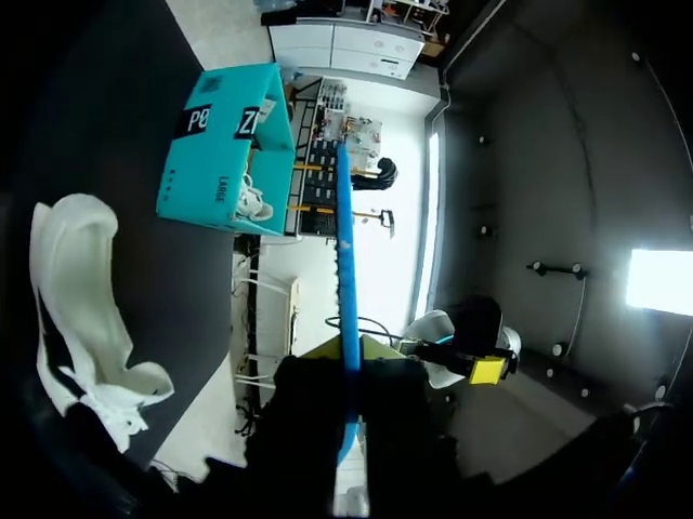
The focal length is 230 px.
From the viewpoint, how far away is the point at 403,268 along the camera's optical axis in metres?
3.376

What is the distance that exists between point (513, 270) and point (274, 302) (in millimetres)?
3401

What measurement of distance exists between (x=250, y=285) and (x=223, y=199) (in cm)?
324.0

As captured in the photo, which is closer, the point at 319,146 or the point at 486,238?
the point at 319,146

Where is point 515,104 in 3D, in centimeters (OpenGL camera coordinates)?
(234.1, 214.5, -214.4)

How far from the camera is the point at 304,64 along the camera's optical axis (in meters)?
2.289

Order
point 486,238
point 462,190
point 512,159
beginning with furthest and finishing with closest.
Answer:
point 462,190 → point 486,238 → point 512,159

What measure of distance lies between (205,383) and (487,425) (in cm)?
353.7

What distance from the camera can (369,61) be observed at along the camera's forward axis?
7.338 feet

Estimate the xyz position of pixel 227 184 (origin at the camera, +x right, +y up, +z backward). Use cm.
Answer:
(-17.3, 9.2, -26.7)

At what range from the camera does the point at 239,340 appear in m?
2.687

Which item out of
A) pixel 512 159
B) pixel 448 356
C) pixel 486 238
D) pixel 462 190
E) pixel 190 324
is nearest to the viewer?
pixel 448 356

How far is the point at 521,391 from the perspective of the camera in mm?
1472

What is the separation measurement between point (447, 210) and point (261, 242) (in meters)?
2.792

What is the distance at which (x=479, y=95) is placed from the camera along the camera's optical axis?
2688 millimetres

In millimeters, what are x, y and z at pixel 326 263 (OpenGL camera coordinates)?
(-398, -162, -3227)

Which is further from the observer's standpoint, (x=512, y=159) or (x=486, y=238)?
(x=486, y=238)

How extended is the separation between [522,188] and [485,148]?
108.1 cm

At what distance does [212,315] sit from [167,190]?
1.212ft

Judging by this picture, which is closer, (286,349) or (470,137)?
(286,349)

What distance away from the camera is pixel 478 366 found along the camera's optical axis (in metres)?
0.158

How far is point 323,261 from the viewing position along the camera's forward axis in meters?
3.220

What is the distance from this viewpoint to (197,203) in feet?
0.859
